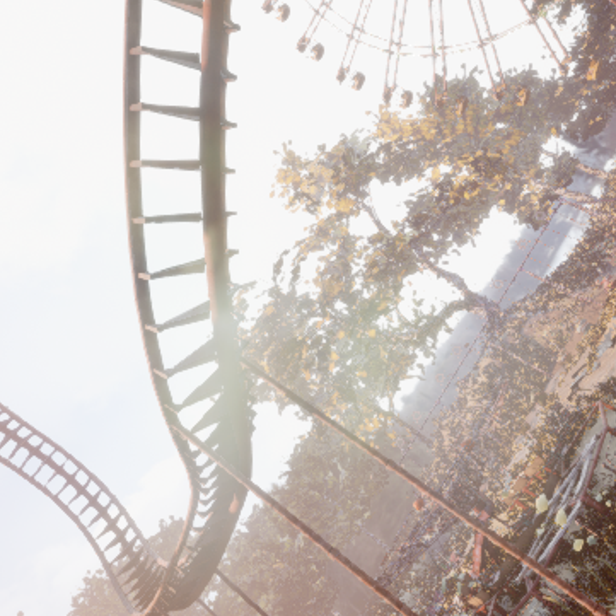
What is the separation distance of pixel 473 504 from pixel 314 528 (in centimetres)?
6111

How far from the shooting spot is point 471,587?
2463 centimetres

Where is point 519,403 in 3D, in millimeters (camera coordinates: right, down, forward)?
(16804, 7571, 47601)

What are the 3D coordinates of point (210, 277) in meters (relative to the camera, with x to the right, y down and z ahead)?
(-1.79, -0.57, 9.62)

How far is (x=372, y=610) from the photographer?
5531 cm

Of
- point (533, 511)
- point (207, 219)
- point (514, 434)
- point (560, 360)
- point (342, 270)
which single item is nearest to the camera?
point (207, 219)

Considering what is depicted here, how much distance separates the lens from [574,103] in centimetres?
7103

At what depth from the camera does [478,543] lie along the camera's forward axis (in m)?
24.7

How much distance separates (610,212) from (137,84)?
6875cm

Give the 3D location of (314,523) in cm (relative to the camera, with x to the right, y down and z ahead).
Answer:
(33, 3032, 8048)

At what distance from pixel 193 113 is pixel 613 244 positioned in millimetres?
49312

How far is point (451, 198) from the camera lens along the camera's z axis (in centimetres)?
5506

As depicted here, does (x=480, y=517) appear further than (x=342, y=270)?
No

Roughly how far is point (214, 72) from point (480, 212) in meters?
72.8

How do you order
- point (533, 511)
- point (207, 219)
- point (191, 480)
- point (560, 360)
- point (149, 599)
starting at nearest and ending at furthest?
point (207, 219)
point (191, 480)
point (533, 511)
point (149, 599)
point (560, 360)

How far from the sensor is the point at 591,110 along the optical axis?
235 ft

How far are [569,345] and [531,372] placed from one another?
360 centimetres

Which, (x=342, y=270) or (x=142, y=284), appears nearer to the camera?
(x=142, y=284)

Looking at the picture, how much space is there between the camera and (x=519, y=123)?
75.6 metres

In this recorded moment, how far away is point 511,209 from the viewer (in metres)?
81.9

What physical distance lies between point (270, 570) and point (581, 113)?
73.6 meters

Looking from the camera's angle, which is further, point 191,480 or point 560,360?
point 560,360

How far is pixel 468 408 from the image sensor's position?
5529cm
